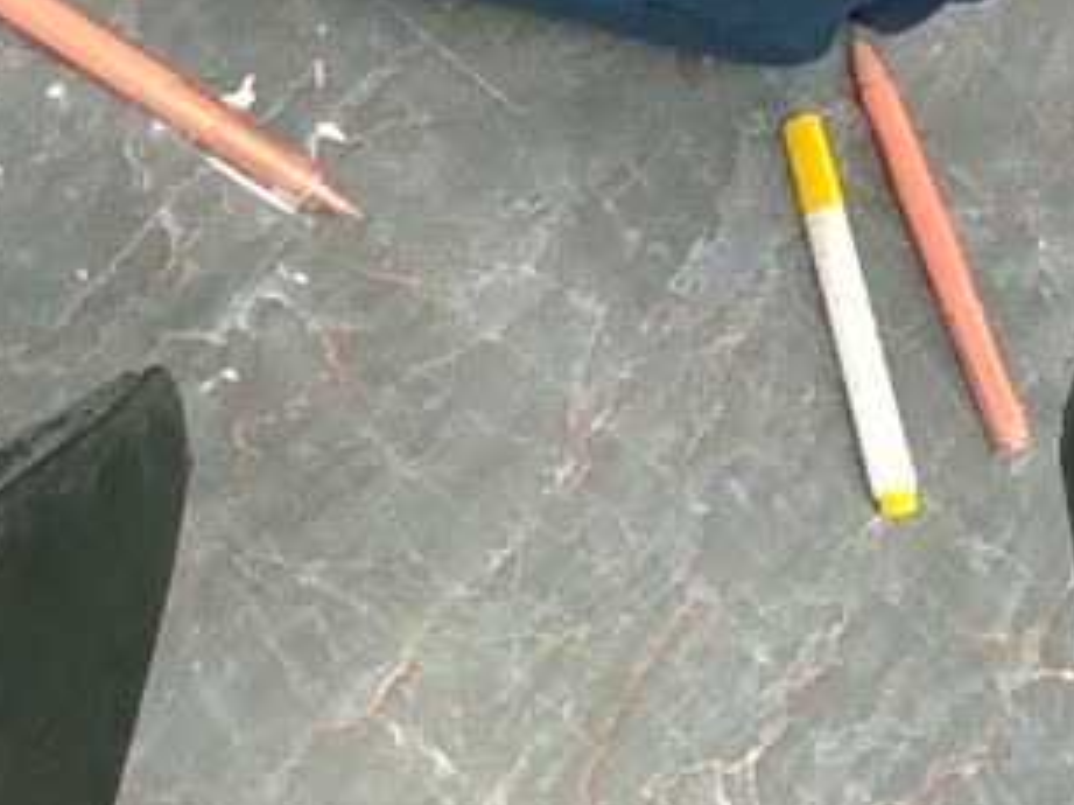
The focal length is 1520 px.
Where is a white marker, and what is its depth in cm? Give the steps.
Position in the image: (883, 439)
Endpoints: (801, 115), (901, 516)
Apparent span = sqrt((901 - 801)**2 + (516 - 115)**2) = 413 px
Physical span ~ 12.3 cm
Depth = focal length * physical span / apparent span = 1520 * 12.3 / 413 = 45.3 cm
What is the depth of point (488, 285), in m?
0.41
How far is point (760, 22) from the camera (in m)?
0.39
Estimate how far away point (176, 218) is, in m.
0.38
